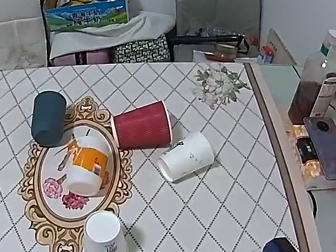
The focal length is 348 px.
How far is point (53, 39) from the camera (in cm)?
144.5
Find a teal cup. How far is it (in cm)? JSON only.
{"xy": [48, 119], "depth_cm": 69.0}
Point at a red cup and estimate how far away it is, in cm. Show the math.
Pixel: (143, 124)
Endpoints: (116, 136), (170, 121)
Size in pixels = √((170 - 116)² + (136 - 121)²) = 56 px
True size ≈ 10.6 cm
Depth = focal length × true size / size in pixels = 348 × 10.6 / 56 = 65.9 cm
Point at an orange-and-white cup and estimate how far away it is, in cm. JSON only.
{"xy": [88, 165], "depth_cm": 59.9}
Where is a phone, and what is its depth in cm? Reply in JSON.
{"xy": [329, 147], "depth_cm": 60.9}
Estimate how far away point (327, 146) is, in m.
0.61
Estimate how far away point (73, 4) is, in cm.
138.8
